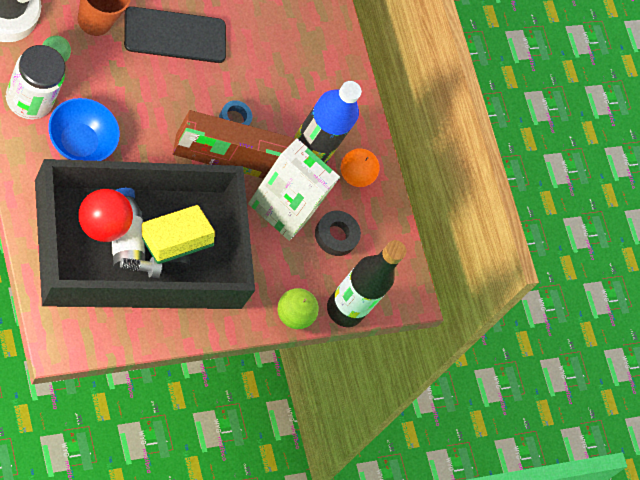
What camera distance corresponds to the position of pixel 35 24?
312.2cm

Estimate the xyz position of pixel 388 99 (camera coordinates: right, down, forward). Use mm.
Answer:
(115, -235, 3442)

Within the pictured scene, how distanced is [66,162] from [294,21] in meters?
0.506

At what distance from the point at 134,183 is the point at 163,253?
0.495 ft

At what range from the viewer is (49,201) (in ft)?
9.688

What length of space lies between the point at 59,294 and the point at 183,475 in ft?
3.434

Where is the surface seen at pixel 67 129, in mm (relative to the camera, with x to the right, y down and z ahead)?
(-379, -166, 3087)

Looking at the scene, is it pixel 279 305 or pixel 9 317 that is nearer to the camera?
pixel 279 305

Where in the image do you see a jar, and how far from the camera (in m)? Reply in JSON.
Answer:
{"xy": [35, 82], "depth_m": 2.980}

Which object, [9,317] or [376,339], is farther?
[9,317]

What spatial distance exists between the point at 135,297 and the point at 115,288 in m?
0.050

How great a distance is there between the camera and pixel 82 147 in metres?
3.083

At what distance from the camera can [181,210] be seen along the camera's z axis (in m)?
3.008

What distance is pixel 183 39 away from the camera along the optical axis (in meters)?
3.206

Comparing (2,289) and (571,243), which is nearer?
(2,289)

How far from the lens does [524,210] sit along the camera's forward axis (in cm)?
437.2

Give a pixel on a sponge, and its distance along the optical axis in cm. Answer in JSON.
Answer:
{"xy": [177, 234], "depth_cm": 297.5}

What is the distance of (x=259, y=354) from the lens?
405.1 centimetres

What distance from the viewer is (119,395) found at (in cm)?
392.8
